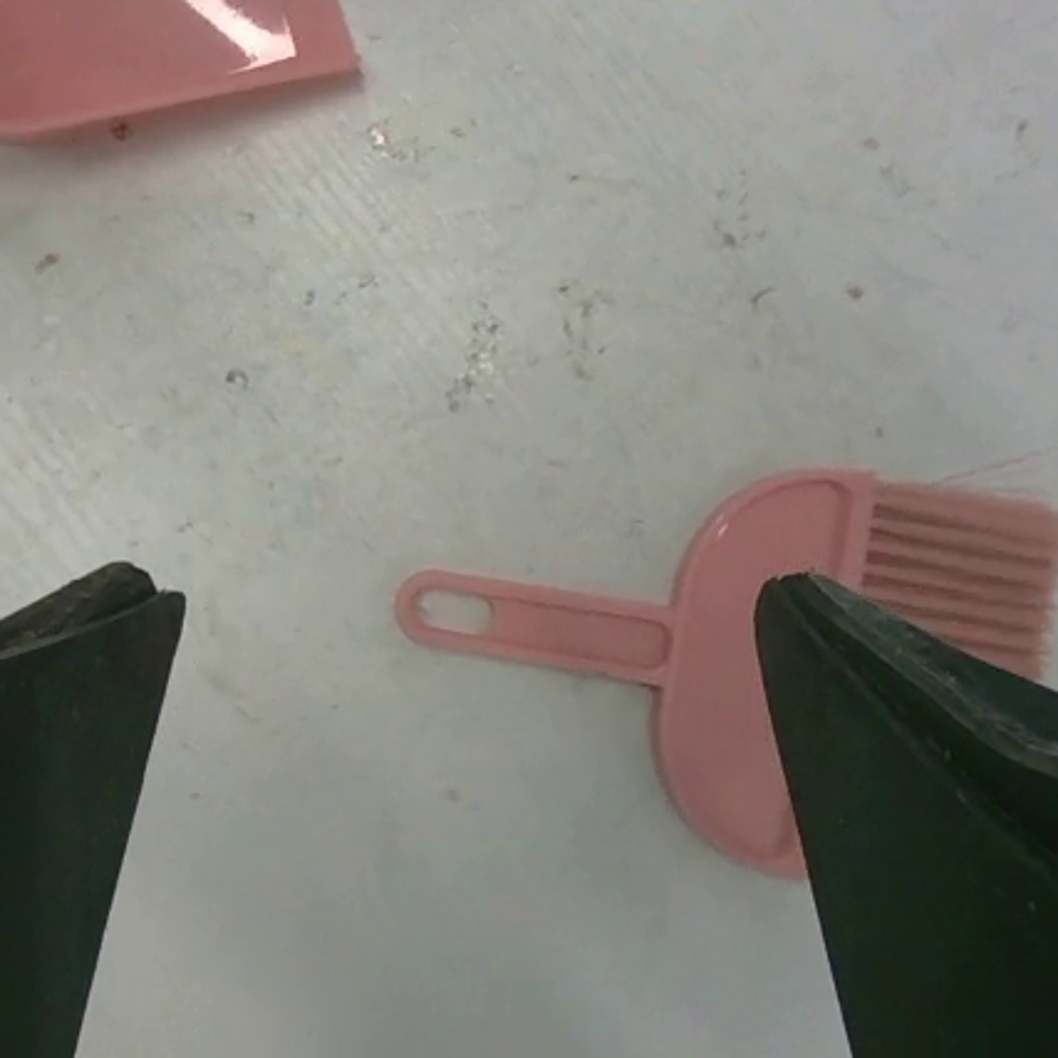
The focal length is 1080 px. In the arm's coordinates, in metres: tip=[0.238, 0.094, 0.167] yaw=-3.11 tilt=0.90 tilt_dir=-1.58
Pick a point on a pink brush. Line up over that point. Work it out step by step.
Pink brush: pixel (947, 551)
Where the gripper would land: (439, 539)
Offset right in the image ≈ 0.155 m
Offset up in the image ≈ -0.004 m
Image right, in the arm's axes = (cos(yaw), sin(yaw)) = (cos(-3.11), sin(-3.11)) = (-1.000, -0.032)
Image up, in the arm's axes = (-sin(yaw), cos(yaw)) = (0.032, -1.000)
Move = offset right × image right + offset up × image up = 0.155 × (-1.000, -0.032) + (-0.004) × (0.032, -1.000) = (-0.155, -0.001) m
Goal = tip + move = (0.238, 0.094) + (-0.155, -0.001) = (0.083, 0.093) m
Length of the move = √((-0.155)² + (-0.001)²) = 0.155 m
Lined up before the move (within 0.02 m)? 0.155 ≥ 0.02, so no
